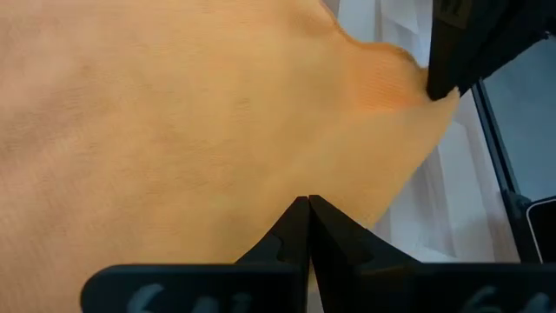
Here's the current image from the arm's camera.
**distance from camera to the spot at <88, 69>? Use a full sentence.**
The spot at <88, 69> has a depth from the camera of 0.121 metres.

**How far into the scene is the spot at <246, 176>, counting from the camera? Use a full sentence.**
In this image, the depth of the spot at <246, 176> is roughly 0.126 metres.

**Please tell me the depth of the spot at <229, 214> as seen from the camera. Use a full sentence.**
Along the camera's viewing axis, the spot at <229, 214> is 0.115 metres out.

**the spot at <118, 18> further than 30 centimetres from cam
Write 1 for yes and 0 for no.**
0

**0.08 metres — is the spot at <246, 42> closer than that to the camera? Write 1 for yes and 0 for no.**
0

